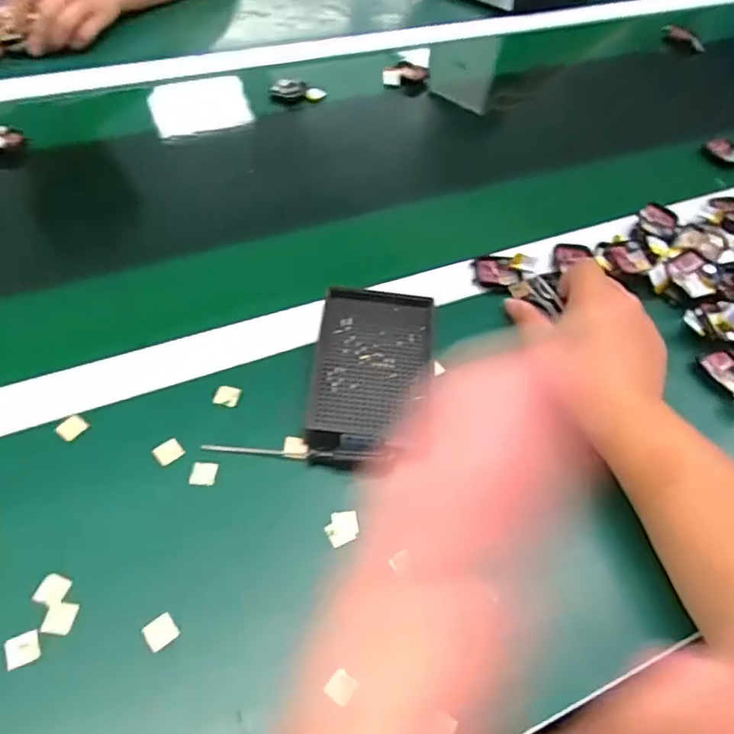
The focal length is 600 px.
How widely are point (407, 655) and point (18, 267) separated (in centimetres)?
110.7

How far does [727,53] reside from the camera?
4.589ft

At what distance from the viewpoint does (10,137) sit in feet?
2.017

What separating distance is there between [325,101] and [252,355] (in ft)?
1.372

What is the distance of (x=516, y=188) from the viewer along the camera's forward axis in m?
0.642

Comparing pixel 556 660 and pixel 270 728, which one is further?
pixel 556 660

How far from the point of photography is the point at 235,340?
1.536 ft

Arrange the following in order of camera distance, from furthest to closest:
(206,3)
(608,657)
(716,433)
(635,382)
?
(206,3) > (716,433) > (635,382) > (608,657)

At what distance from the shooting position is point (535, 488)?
40.8cm

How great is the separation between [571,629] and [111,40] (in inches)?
34.69

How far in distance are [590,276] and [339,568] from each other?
28.6cm

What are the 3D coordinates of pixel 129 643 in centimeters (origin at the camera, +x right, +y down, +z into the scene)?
(-13.5, 15.7, 33.9)

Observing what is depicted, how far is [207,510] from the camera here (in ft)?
1.281

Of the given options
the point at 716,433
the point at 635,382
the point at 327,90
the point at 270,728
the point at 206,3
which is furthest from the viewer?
the point at 206,3

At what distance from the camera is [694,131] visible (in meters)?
1.494

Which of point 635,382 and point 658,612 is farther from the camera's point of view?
point 635,382

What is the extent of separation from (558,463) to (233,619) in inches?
9.24

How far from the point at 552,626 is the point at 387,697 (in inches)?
4.49

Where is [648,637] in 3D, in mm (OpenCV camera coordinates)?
(173, 166, 367)

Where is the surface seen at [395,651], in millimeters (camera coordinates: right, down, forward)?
(17, 168, 354)

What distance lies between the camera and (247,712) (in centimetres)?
32.5

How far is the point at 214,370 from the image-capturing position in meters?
0.455
